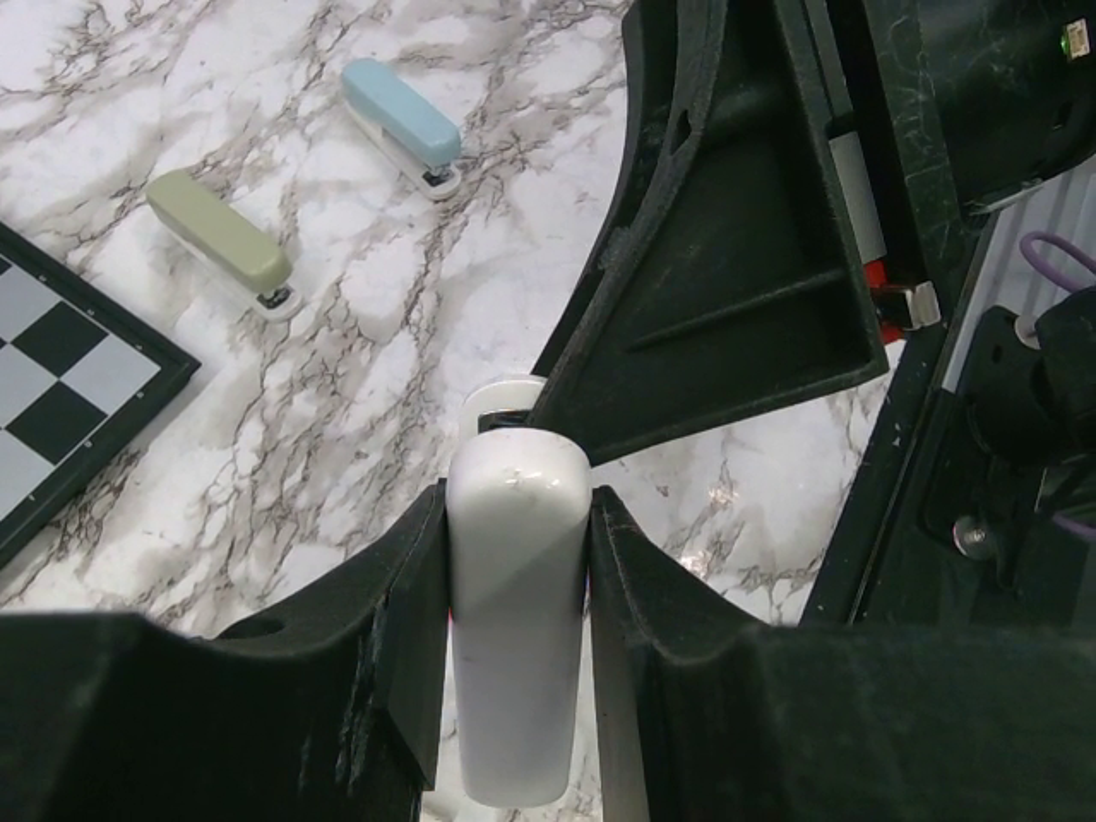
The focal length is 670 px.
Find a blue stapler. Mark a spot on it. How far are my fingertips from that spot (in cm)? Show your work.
Where the fingertips would meet: pixel (523, 503), depth ~ 14.9 cm
Blue stapler: pixel (408, 129), depth ~ 42.4 cm
Ahead = object depth - fingertip depth = 42.4 - 14.9 = 27.5 cm
Right of the fingertips ~ -8.5 cm
Down from the fingertips ~ -20.3 cm
Distance = sqrt(ahead**2 + right**2 + down**2) = sqrt(27.5**2 + (-8.5)**2 + (-20.3)**2) = 35.2 cm
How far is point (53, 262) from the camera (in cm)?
38.1
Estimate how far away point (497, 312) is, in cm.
44.0
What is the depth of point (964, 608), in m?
0.417
